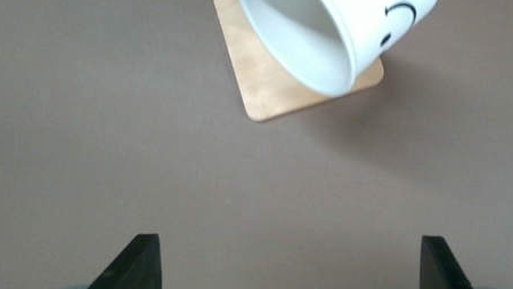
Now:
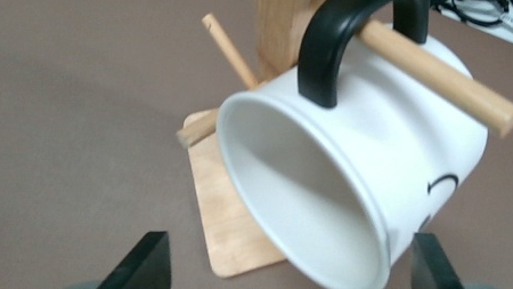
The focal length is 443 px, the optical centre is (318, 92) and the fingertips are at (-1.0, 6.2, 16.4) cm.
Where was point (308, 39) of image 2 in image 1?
out of view
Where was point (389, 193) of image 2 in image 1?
[353, 13]
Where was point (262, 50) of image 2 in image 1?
out of view
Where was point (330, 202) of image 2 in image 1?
[321, 35]
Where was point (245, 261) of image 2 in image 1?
[274, 107]
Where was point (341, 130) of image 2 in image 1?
out of view
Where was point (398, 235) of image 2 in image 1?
[362, 47]
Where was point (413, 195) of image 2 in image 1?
[373, 16]
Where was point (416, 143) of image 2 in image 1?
out of view
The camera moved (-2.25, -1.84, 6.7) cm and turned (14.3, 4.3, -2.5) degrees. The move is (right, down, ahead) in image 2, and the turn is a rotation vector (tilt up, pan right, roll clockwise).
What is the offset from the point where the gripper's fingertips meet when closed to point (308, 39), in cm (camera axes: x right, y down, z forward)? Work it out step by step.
Same point in image 1: out of view, so can't triangulate
Depth by eye ≈ 14.5 cm
Right of the camera = (x - centre x) × depth / focal length = (308 - 318) × 14.5 / 443 = -0.3 cm
Down from the camera = (y - centre y) × depth / focal length = (39 - 92) × 14.5 / 443 = -1.7 cm
Offset = (right, down, depth) - fingertips = (-0.3, -1.7, 14.5) - (-1.0, 6.2, 16.4) = (0.7, -7.9, -1.9) cm
Between the fingers? no
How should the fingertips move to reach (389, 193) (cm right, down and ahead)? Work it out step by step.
Same point in image 1: (353, 13)
Lens distortion: small
Without the rotation = (353, 13) rotated by (-14.3, -4.3, 2.5) degrees = (320, 125)
Shift in x = 320 - 389 = -69 px
Pixels from centre = 320 - 318 = 2 px
Depth = (focal length × move right - pixels from centre × move ahead) / shift = (443 × (-2.25) - 2 × 6.7) / (-69) = (-996.75 - 13.4) / (-69) = -1010.15 / (-69) = 14.6 cm
Right of the camera = (x - centre x) × depth / focal length = (389 - 318) × 14.6 / 443 = 2.3 cm
Down from the camera = (y - centre y) × depth / focal length = (193 - 92) × 14.6 / 443 = 3.3 cm
Offset = (right, down, depth) - fingertips = (2.3, 3.3, 14.6) - (-1.0, 6.2, 16.4) = (3.3, -2.9, -1.8) cm
Between the fingers? no
